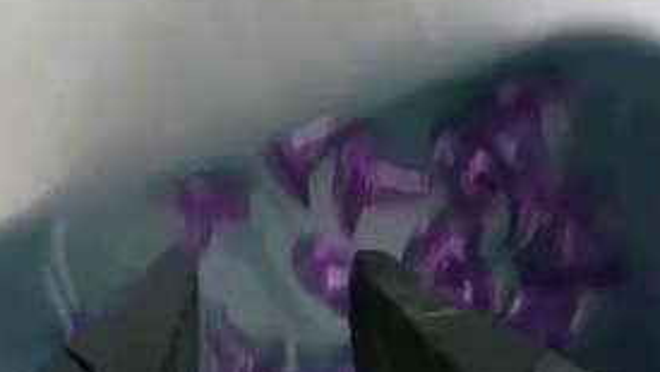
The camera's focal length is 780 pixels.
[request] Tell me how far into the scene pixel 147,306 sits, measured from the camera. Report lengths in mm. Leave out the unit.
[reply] 85
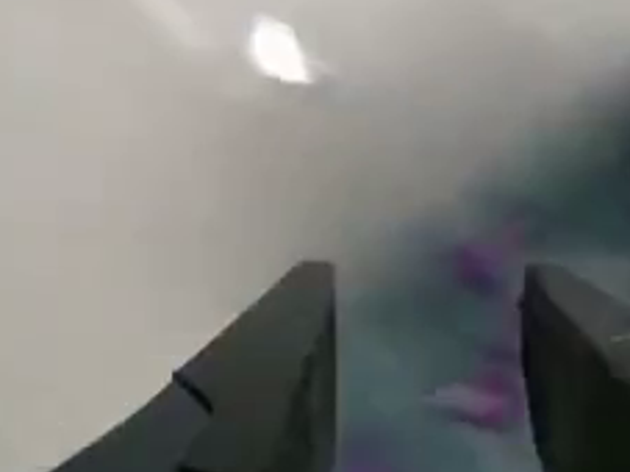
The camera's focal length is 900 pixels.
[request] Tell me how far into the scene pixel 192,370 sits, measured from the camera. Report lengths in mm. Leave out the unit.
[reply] 79
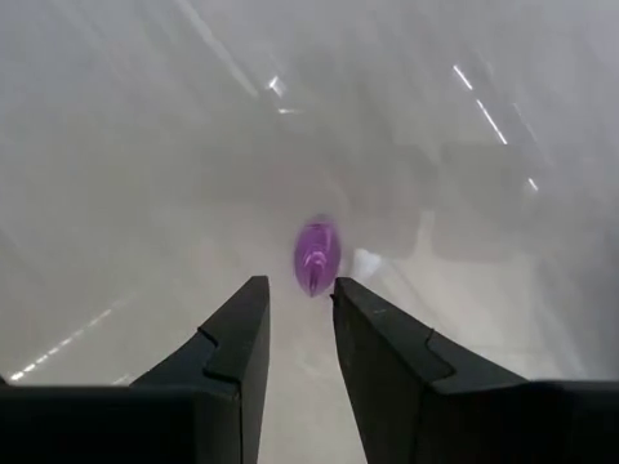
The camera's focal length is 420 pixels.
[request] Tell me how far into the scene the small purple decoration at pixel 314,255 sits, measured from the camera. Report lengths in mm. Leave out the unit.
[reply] 136
